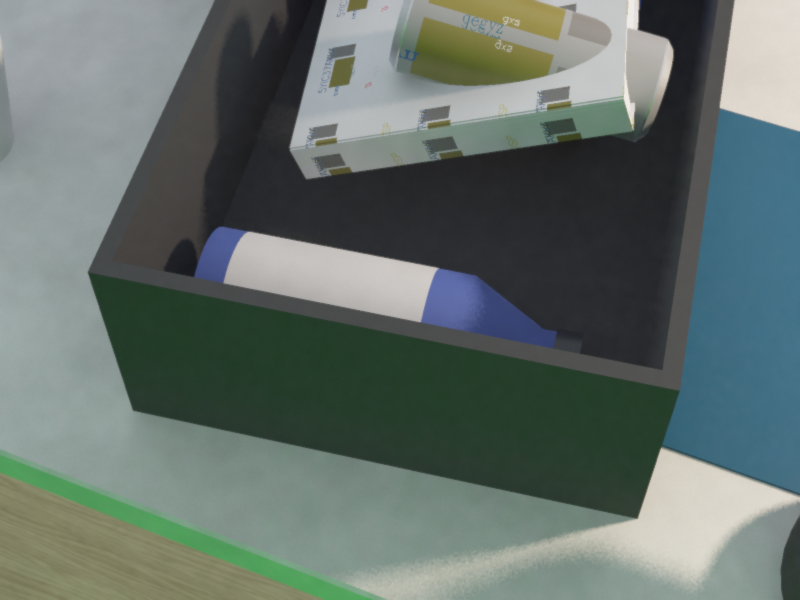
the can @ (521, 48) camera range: 64.2 cm
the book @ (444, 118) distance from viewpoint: 65.1 cm
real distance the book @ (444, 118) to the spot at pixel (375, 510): 19.5 cm
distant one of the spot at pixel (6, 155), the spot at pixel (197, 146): the spot at pixel (6, 155)
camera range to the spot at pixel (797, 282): 72.6 cm
